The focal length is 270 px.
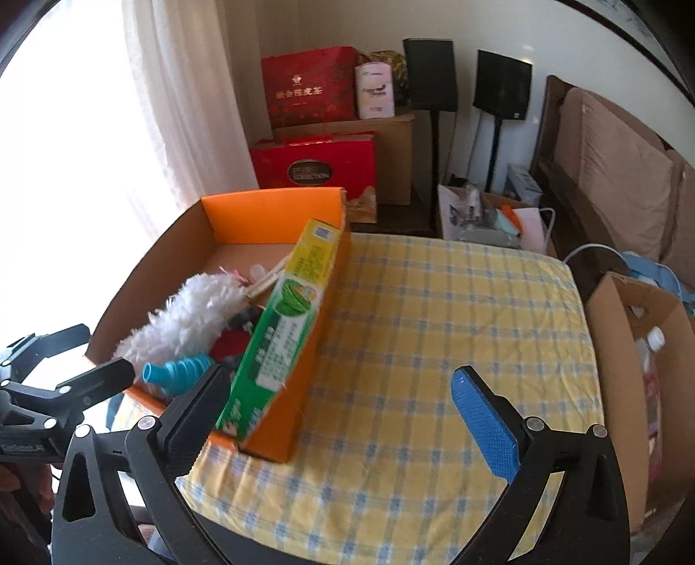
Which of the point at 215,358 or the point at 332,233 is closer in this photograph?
the point at 215,358

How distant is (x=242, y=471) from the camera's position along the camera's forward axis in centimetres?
19.5

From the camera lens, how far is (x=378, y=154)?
646 mm

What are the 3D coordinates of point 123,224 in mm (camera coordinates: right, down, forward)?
(-389, -115, 350)

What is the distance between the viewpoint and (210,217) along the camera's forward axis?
1.276 ft

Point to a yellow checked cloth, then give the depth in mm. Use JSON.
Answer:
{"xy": [435, 330], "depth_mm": 279}

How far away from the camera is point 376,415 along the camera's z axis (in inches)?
8.91

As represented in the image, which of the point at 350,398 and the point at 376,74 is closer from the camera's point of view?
the point at 350,398

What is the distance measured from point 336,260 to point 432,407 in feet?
0.589

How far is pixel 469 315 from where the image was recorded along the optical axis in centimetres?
28.6

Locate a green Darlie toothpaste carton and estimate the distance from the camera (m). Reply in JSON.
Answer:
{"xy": [282, 330], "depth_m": 0.217}

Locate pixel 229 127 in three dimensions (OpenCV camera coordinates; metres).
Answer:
(-0.226, -0.328, 0.438)

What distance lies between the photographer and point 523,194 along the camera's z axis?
28.14 inches

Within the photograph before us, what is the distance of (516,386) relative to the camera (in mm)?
219

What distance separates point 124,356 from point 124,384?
0.531 feet

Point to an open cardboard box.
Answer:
(630, 348)

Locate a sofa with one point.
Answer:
(617, 152)

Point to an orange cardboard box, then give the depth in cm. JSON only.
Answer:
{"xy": [269, 213], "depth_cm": 36.4}

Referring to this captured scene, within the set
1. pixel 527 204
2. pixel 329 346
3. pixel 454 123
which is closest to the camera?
pixel 329 346

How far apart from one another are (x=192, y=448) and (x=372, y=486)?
0.591 ft

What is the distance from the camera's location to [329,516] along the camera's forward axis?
0.163 meters

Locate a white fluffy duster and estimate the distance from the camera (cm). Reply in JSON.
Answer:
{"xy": [183, 313], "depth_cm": 24.1}

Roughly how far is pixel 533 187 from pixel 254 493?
1046 mm
